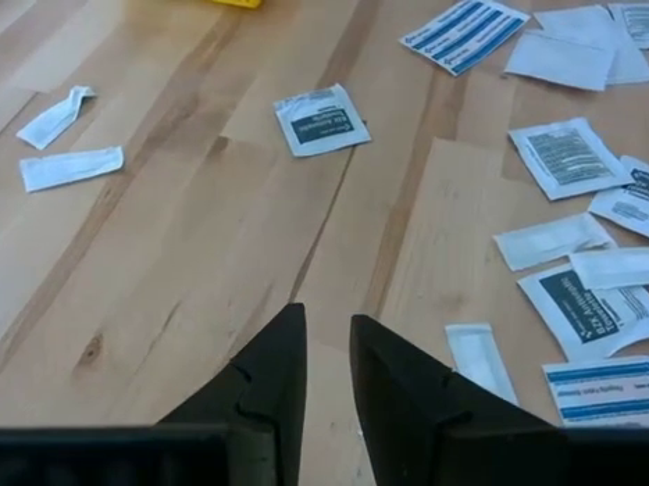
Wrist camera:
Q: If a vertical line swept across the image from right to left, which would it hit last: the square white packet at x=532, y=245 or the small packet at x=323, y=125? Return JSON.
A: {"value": "the small packet"}
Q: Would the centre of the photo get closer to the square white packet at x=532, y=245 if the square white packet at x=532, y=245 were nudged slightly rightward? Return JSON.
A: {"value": "no"}
